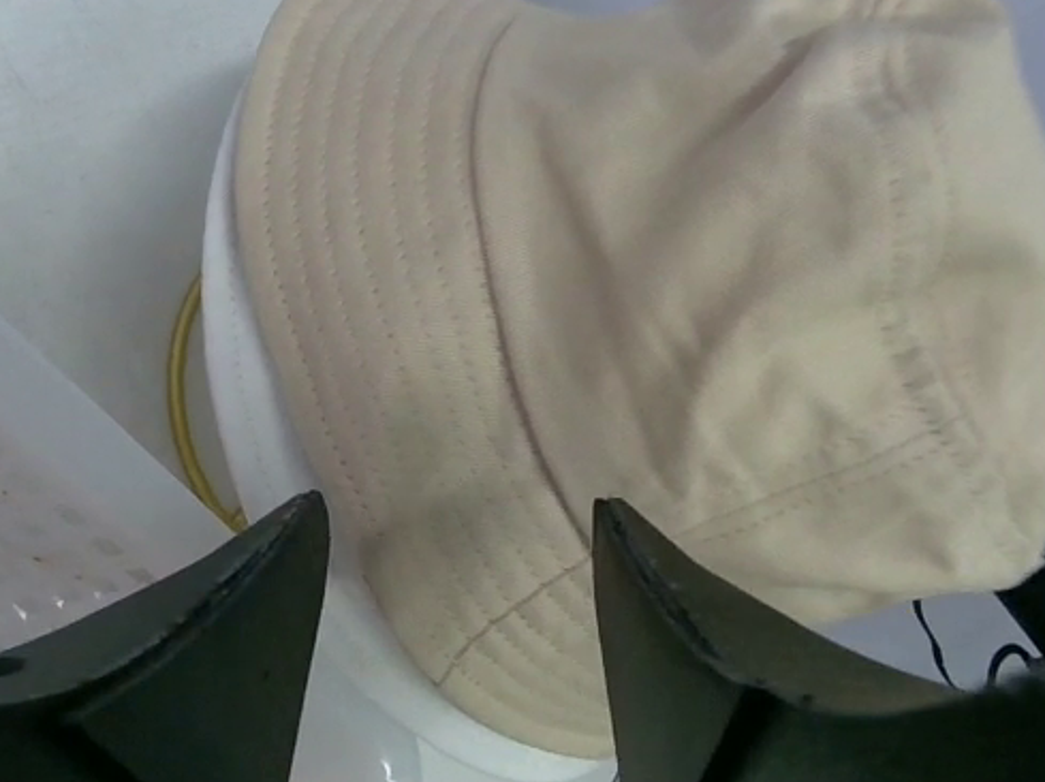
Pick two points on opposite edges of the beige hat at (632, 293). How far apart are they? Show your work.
True size ≈ 15.7 cm
Edges: (294, 420), (1043, 141)
Size in the image = sqrt((1043 - 294)^2 + (420 - 141)^2) = 799 px
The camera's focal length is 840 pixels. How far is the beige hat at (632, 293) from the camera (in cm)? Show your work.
Distance = focal length * true size / size in the image = 840 * 15.7 / 799 = 16.5 cm
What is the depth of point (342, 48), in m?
0.19
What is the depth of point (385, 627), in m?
0.19
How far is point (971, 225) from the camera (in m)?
0.15
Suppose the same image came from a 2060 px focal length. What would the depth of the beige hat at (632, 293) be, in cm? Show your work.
Distance = focal length * true size / size in the image = 2060 * 15.7 / 799 = 40.5 cm
